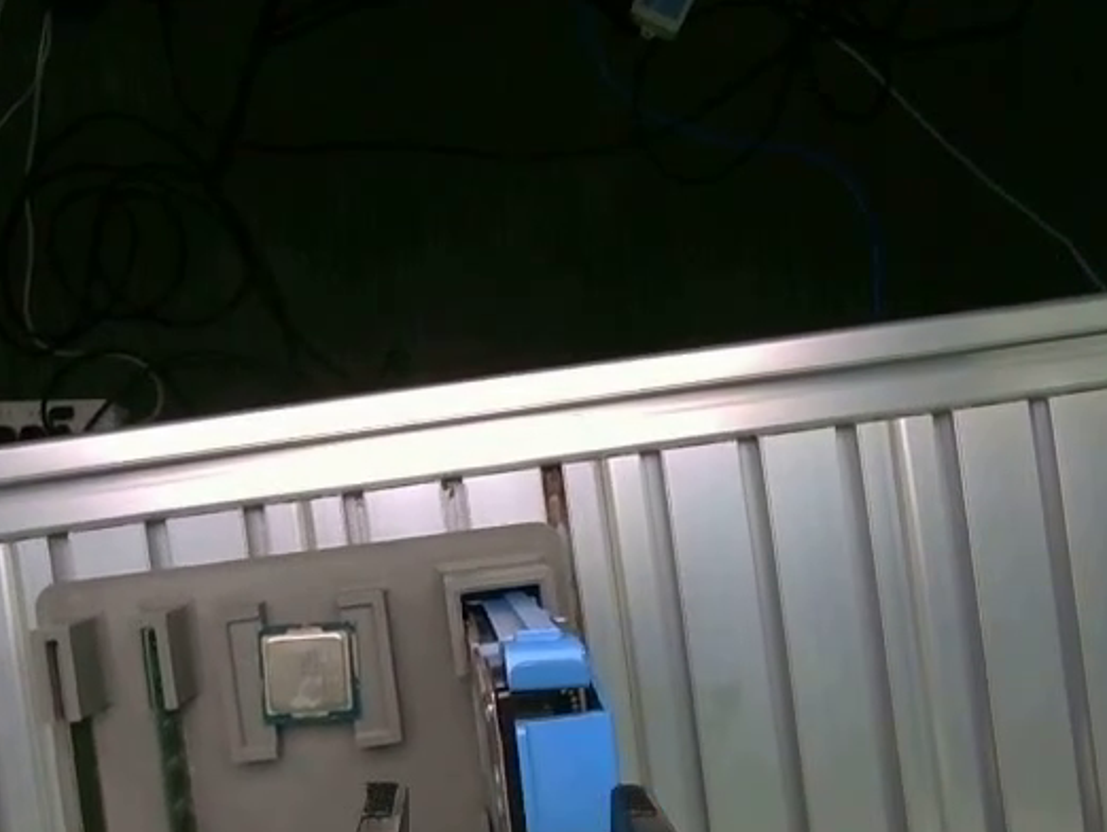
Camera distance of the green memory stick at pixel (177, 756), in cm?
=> 31 cm
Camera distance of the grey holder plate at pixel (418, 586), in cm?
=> 33 cm
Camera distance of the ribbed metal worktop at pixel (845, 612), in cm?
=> 34 cm
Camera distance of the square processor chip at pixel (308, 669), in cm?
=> 31 cm
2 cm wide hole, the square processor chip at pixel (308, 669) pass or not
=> no
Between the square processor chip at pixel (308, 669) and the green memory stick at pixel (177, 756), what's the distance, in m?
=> 0.06 m
